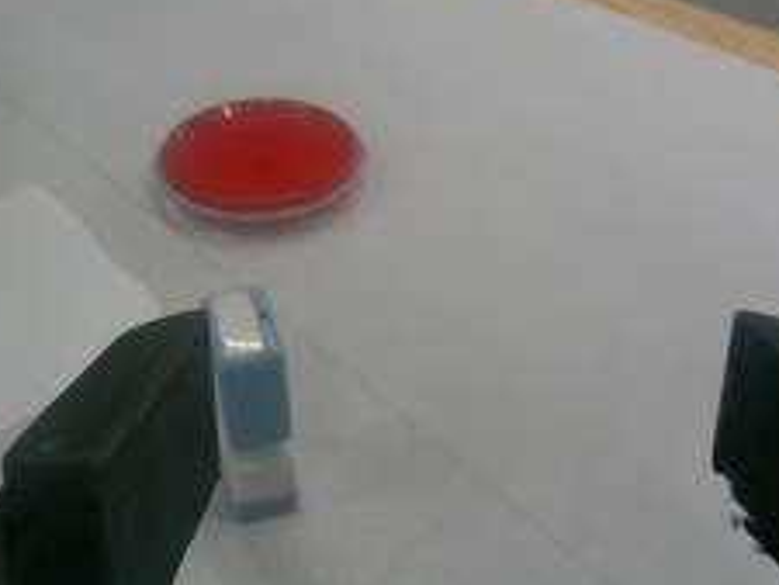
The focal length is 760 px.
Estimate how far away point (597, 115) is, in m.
0.345
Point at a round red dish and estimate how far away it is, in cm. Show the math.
Location: (261, 154)
Endpoints: (160, 159), (358, 159)
Span in the image = 358 - 160 = 198 px
Physical span ≈ 7.5 cm
Distance from the camera = focal length × physical span / span in the image = 760 × 7.5 / 198 = 28.8 cm
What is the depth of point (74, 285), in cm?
25.4
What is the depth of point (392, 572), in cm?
18.3
